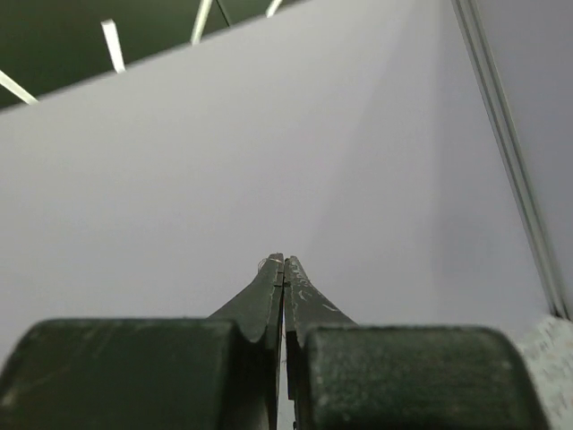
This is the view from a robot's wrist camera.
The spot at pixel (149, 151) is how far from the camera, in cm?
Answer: 57.9 centimeters.
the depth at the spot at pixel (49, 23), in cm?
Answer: 264.5 centimeters.
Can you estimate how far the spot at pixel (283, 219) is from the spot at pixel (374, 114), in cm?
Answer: 29.3 centimeters.
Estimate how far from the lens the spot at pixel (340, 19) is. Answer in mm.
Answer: 690 millimeters.
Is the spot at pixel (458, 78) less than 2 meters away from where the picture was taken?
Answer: Yes.
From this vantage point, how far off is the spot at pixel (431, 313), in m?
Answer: 0.787 meters.
